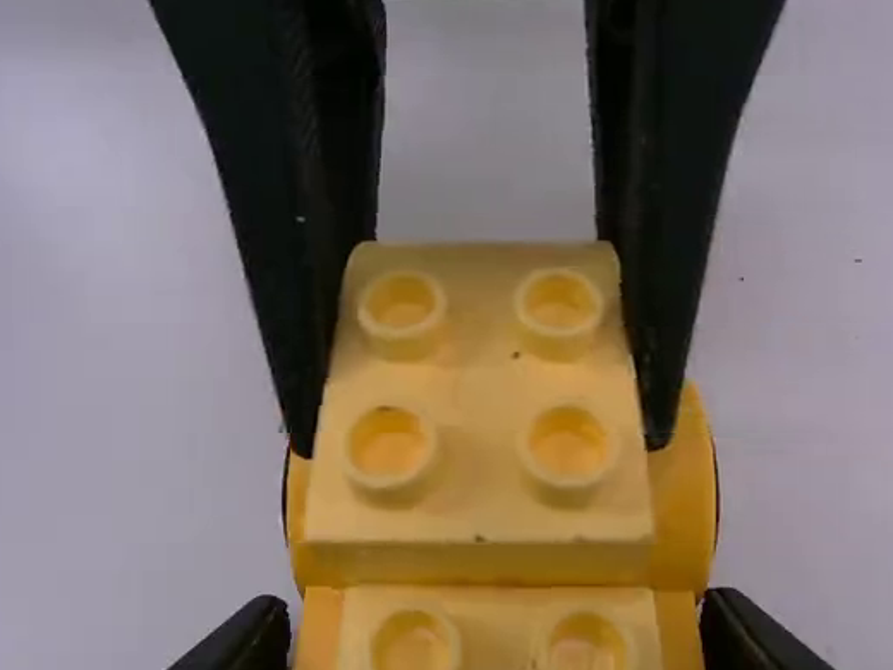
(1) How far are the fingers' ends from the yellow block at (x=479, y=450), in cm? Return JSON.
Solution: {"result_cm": 4.1}
